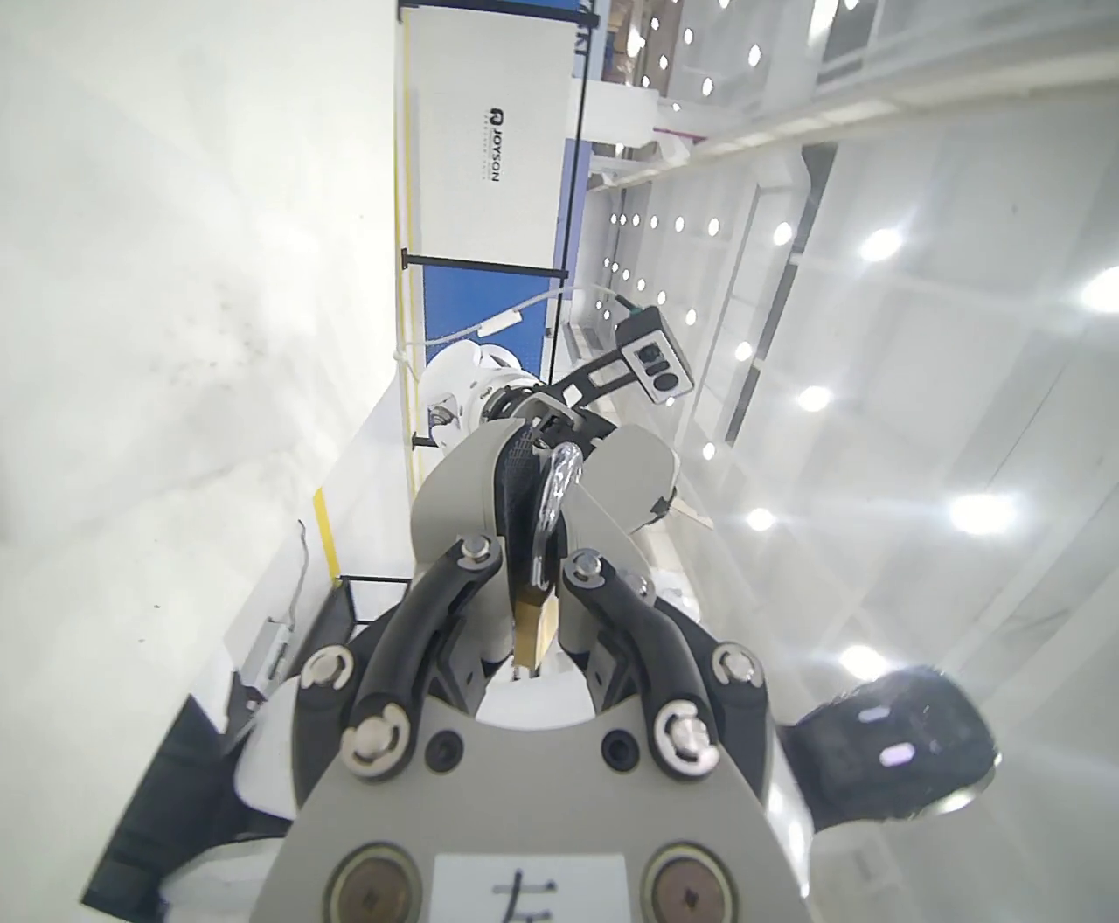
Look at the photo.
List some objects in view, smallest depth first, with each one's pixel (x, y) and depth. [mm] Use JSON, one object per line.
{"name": "yellow wooden block", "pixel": [536, 625], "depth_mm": 113}
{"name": "white partition panel", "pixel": [489, 93], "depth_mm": 2470}

